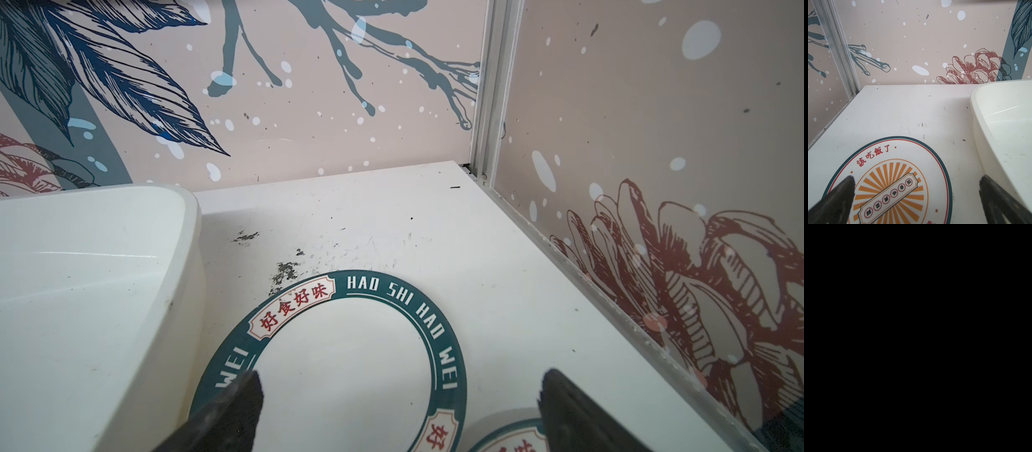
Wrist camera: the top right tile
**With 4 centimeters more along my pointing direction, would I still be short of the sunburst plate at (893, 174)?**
yes

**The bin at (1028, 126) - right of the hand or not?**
yes

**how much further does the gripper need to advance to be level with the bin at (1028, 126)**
16.6 centimeters

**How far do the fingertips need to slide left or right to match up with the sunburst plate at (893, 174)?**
3.6 centimeters left

